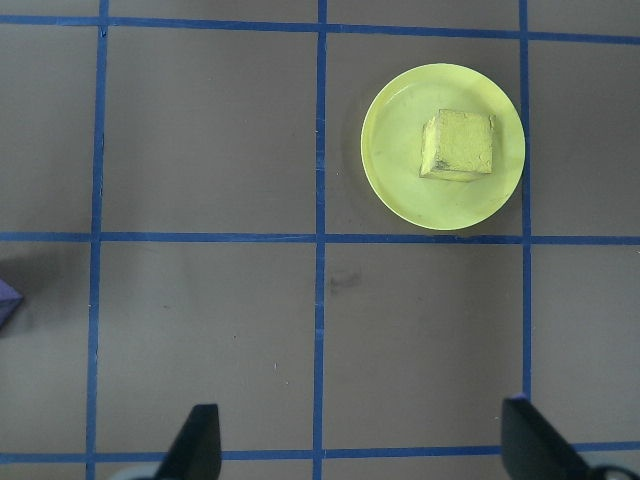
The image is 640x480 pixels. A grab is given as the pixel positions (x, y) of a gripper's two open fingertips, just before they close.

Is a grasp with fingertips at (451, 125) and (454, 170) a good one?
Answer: No

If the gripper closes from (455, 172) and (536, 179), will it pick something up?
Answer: No

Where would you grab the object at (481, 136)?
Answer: [[450, 106], [456, 190]]

